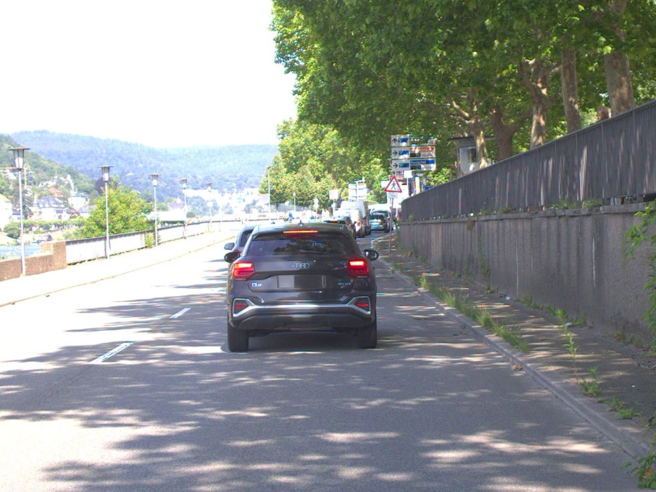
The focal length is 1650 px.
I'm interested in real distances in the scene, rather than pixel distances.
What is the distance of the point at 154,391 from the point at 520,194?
1589cm

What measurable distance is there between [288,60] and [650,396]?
212ft

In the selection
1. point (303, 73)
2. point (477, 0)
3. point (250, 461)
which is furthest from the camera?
point (303, 73)

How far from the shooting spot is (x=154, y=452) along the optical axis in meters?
11.3

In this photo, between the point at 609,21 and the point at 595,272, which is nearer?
the point at 595,272

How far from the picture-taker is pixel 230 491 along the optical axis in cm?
950

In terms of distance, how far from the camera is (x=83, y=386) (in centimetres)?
1601

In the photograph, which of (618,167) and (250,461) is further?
(618,167)

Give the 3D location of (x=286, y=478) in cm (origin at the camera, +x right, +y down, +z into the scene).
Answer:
(-25, 140, 994)

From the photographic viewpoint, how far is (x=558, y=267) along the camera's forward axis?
2390 cm

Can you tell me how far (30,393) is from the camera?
1549 centimetres

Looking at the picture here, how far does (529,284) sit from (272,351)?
8860 mm

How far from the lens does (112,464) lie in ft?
34.9

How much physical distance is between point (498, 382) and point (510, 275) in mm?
15751

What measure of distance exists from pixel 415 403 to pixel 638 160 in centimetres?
542

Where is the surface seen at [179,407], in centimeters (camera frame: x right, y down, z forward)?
(-125, 135, 1392)

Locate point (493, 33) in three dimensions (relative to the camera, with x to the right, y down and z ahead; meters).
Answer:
(3.60, -4.58, 35.64)

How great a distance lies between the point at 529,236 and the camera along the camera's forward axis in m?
27.5

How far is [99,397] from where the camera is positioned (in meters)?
14.9

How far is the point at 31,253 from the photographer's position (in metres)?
58.4

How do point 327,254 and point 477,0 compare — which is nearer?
point 327,254

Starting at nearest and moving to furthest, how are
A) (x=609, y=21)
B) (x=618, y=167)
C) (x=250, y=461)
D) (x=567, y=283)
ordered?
(x=250, y=461) → (x=618, y=167) → (x=567, y=283) → (x=609, y=21)

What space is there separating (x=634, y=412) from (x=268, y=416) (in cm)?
301
